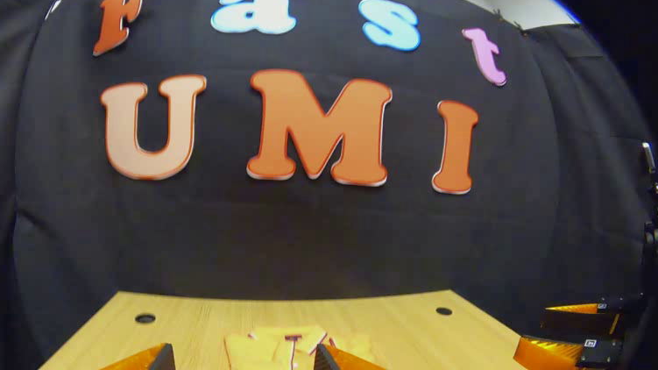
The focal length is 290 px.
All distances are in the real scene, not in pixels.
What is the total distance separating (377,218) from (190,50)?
679 mm

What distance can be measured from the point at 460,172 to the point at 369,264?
1.282 feet

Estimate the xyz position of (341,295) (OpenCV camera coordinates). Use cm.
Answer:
(4.6, 32.6, 69.8)

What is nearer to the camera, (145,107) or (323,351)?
(323,351)

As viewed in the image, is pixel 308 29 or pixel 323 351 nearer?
pixel 323 351

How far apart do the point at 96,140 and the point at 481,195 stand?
42.27 inches

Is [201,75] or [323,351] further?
[201,75]

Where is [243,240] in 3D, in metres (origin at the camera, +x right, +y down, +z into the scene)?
(-0.203, 0.150, 0.632)

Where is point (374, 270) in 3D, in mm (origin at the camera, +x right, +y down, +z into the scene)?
(131, 250, 716)

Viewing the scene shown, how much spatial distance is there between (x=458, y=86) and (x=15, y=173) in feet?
4.55

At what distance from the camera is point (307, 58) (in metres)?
0.65

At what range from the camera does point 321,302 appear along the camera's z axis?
65.4 centimetres

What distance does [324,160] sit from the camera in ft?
2.17

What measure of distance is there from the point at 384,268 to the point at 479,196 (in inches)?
14.78

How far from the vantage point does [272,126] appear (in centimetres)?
63.7

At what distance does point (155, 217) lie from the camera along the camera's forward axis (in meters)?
0.58

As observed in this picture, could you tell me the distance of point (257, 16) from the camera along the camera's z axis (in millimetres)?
622

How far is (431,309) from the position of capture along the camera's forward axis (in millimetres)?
632

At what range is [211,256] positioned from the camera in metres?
0.62

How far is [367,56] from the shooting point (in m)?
0.69

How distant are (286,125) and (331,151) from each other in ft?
0.41
